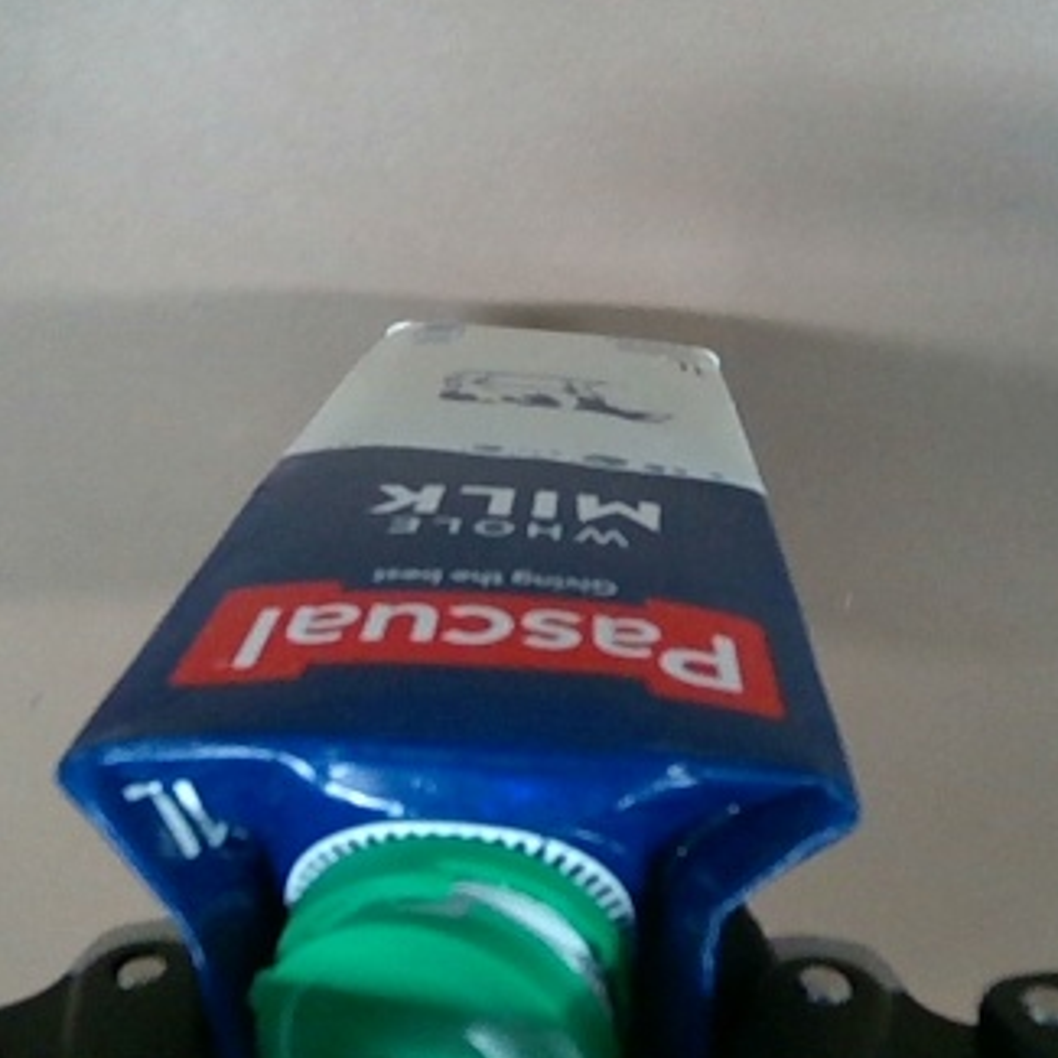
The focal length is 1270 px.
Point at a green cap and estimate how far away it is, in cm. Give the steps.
Pixel: (441, 991)
Edges: (258, 1020), (616, 1020)
Span in the image = 616 - 258 = 358 px
Actual span ~ 3.0 cm
Depth = focal length * actual span / span in the image = 1270 * 3.0 / 358 = 10.6 cm
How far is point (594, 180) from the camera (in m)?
0.330
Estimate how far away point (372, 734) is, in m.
0.110
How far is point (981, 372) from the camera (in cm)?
34.3
